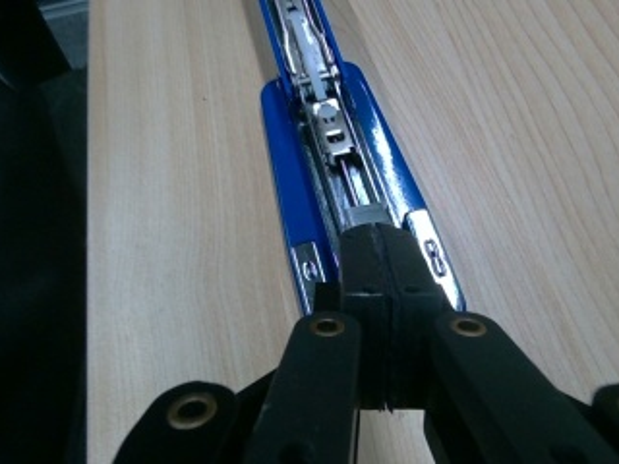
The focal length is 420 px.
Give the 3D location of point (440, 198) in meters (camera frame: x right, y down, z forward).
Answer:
(0.054, -0.014, 0.172)

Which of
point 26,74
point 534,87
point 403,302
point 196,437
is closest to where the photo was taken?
point 196,437

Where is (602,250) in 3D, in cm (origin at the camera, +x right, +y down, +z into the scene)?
(11.3, 0.7, 15.5)

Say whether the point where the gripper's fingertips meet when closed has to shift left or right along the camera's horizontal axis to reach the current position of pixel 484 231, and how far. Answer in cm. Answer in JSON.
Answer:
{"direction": "right", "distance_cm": 5.4}

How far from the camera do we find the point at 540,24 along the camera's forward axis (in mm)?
200

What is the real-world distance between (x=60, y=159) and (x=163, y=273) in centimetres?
15.3

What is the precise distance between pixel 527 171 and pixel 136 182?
0.171 meters

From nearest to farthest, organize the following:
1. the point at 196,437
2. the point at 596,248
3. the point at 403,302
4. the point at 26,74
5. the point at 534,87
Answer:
1. the point at 196,437
2. the point at 403,302
3. the point at 596,248
4. the point at 534,87
5. the point at 26,74

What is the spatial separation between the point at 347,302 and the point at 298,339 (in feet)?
0.044

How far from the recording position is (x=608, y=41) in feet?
0.628

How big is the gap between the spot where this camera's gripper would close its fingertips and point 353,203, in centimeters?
3.4

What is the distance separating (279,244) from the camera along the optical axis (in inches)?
6.84

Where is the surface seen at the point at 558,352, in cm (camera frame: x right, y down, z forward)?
(8.8, 4.3, 14.3)

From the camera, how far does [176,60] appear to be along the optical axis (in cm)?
22.0

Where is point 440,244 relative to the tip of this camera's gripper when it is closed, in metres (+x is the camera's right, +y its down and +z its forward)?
(0.031, -0.002, 0.038)

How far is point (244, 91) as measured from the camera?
0.679ft

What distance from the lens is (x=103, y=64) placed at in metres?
0.226

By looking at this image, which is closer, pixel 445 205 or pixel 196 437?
pixel 196 437

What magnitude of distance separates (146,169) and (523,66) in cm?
18.2

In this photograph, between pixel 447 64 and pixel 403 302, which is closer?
pixel 403 302

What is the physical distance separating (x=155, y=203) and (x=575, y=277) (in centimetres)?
17.4

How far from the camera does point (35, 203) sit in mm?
224

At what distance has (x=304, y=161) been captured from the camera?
0.170 meters

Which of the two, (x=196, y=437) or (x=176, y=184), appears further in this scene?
(x=176, y=184)

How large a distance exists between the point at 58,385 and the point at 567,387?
0.206 m

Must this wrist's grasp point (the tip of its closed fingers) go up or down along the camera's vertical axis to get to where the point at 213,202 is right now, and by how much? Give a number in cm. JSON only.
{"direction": "up", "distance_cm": 1.9}

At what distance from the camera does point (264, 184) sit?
185 mm
